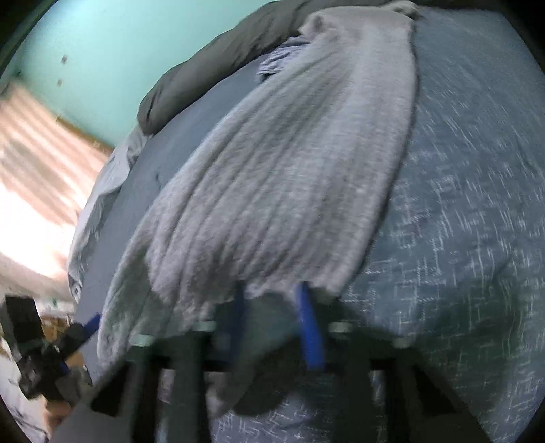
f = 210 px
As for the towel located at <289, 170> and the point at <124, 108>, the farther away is the point at <124, 108>.
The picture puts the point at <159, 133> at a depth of 34.0 inches.
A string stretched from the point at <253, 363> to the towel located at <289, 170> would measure 4.1 inches.
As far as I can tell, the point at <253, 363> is 3.8 inches from the camera.
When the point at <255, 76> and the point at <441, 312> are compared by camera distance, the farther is the point at <255, 76>.
